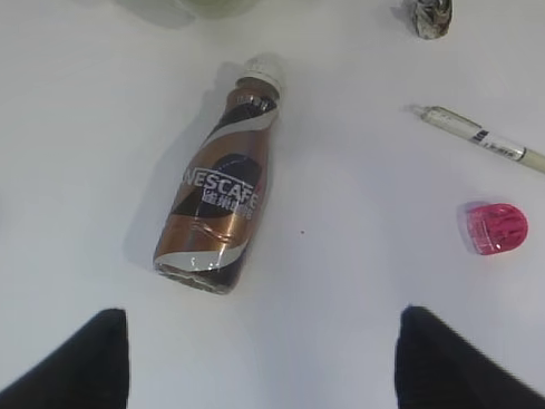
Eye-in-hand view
Euclidean the coffee @ (221, 200)–the surface at (283, 145): 3.8 inches
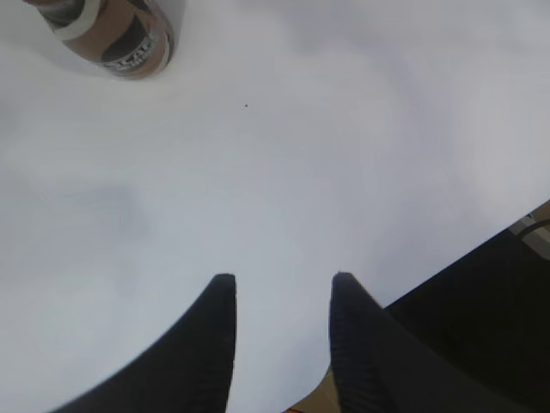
Euclidean the surface at (227, 246)–the coffee bottle @ (107, 36): 6.7 inches
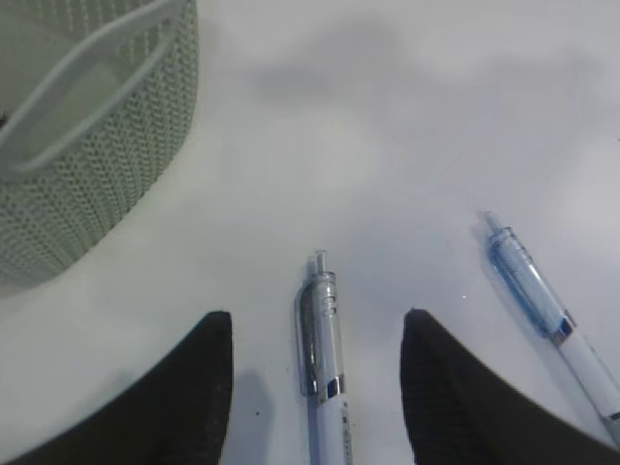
Euclidean the silver-and-white clicker pen @ (323, 372)–the surface at (234, 450): 1.7 inches
